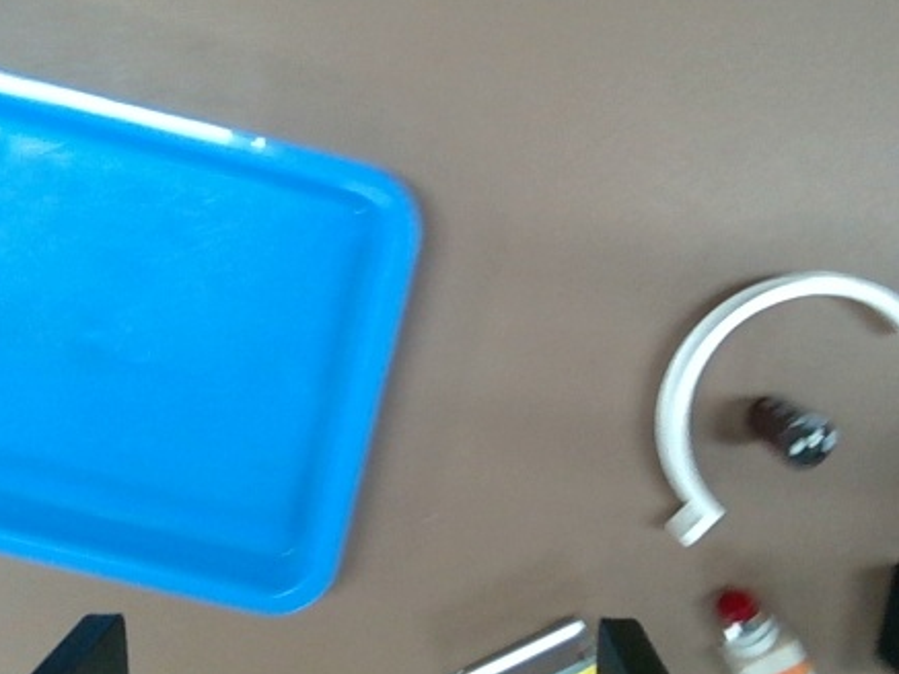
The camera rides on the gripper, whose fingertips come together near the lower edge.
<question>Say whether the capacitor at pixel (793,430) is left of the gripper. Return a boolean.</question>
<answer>False</answer>
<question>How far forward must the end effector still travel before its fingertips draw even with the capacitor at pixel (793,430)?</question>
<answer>26.7 centimetres</answer>
